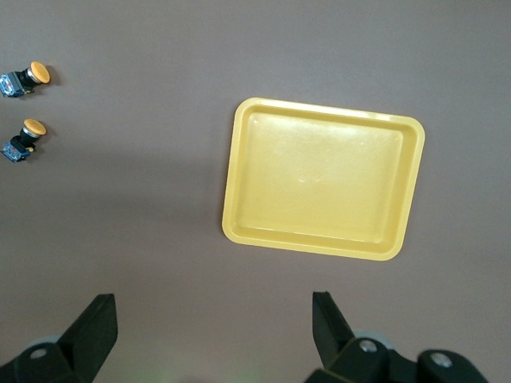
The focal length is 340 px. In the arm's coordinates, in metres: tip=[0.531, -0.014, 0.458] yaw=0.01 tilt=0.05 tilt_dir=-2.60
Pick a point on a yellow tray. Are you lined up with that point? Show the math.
Yellow tray: at (233, 176)
Spot straight below the gripper: (239, 175)
Offset right in the picture ~ -0.010 m
Offset up in the picture ~ -0.001 m
Picture right, in the arm's axes = (cos(yaw), sin(yaw)) = (cos(0.01), sin(0.01)) = (1.000, 0.010)
Picture up, in the arm's axes = (-sin(yaw), cos(yaw)) = (-0.010, 1.000)
Move = offset right * picture right + offset up * picture up = -0.010 * (1.000, 0.010) + (-0.001) * (-0.010, 1.000) = (-0.010, -0.001) m
Goal = tip + move = (0.531, -0.014) + (-0.010, -0.001) = (0.521, -0.015) m
Distance to move = sqrt((-0.010)**2 + (-0.001)**2) = 0.010 m
Lined up (within 0.02 m)? 0.010 < 0.02, so yes
